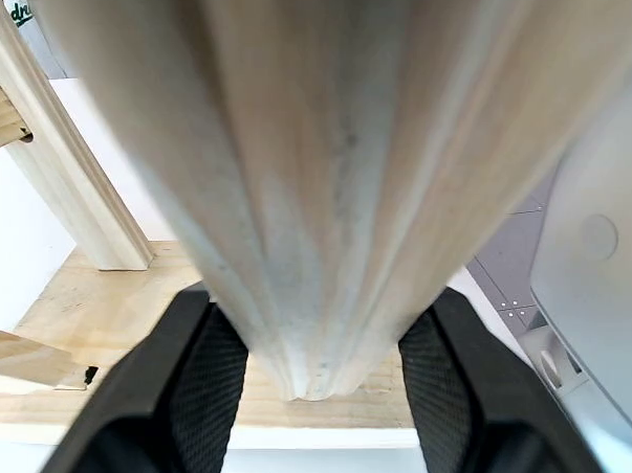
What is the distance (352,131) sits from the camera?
39 mm

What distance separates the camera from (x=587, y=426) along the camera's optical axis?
0.173 meters

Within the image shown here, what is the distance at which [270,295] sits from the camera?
59mm

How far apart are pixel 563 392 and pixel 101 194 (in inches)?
12.57

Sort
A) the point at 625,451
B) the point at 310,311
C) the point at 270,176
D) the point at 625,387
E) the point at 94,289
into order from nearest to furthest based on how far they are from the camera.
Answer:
the point at 270,176 < the point at 310,311 < the point at 625,387 < the point at 625,451 < the point at 94,289

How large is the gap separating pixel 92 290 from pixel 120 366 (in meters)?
0.229

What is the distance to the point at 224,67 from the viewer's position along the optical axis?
0.035 m

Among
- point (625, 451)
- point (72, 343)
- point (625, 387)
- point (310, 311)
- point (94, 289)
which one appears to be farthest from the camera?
point (94, 289)

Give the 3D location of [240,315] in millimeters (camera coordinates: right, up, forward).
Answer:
(-16, -17, 65)

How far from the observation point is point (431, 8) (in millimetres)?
31

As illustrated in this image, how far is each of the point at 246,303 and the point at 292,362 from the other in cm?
2.9

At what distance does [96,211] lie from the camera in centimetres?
21.9

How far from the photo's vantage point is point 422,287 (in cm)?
6.2

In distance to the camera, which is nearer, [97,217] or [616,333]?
[616,333]

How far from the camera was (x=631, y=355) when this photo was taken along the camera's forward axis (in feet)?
0.427

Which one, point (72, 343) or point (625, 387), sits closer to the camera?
point (625, 387)

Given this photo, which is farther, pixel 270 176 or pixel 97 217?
pixel 97 217

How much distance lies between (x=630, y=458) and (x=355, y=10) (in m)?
0.255

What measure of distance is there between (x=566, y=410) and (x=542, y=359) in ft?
0.106

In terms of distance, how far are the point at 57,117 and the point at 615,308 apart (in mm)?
296

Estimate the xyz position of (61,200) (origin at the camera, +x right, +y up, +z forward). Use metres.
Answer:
(-0.168, 0.023, 0.214)

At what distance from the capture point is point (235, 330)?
7.2 centimetres

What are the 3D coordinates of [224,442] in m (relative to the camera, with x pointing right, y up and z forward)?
(-0.021, -0.047, 0.070)
